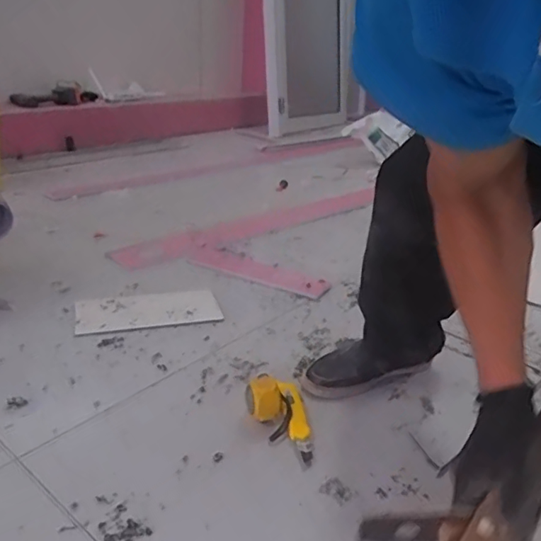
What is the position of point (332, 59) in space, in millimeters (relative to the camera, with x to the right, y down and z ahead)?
(284, -967, 2422)

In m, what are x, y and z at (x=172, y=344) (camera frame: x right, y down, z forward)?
(-0.171, 0.129, 0.920)

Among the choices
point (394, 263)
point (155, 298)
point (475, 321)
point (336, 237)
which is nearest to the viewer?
point (475, 321)

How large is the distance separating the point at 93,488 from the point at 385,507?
1.180ft

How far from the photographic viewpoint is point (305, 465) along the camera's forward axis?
2.327 feet

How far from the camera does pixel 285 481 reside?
68.7cm

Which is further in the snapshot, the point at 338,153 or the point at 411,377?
the point at 338,153

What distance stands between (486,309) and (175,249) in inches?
35.29

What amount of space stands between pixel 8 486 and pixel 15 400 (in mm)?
146

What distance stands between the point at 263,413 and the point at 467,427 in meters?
0.303

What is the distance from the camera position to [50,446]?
693mm

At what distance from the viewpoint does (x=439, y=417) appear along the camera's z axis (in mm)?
805

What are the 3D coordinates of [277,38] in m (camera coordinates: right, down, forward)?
(0.026, -0.904, 2.057)

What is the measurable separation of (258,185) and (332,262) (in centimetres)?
56.9

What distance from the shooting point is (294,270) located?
122.2cm

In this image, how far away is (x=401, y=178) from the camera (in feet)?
1.889

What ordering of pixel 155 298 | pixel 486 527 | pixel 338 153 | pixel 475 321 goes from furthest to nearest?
1. pixel 338 153
2. pixel 155 298
3. pixel 475 321
4. pixel 486 527

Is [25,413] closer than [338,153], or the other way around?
[25,413]

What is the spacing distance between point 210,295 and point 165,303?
97 mm

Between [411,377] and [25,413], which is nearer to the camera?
[25,413]

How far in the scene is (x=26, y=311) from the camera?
3.182ft

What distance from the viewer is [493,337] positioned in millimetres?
482

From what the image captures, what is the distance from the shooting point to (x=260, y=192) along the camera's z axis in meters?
1.674
